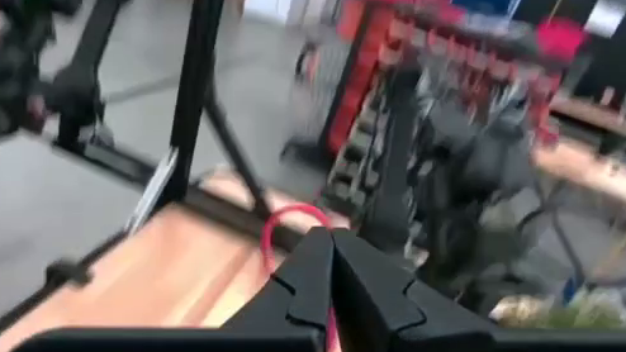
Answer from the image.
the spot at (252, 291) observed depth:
24.6 in.
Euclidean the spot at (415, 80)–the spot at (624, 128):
140.1 in.
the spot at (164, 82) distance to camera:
129.5 in.
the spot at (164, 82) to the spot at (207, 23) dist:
115.9 in.
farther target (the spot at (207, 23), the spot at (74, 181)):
The spot at (74, 181).
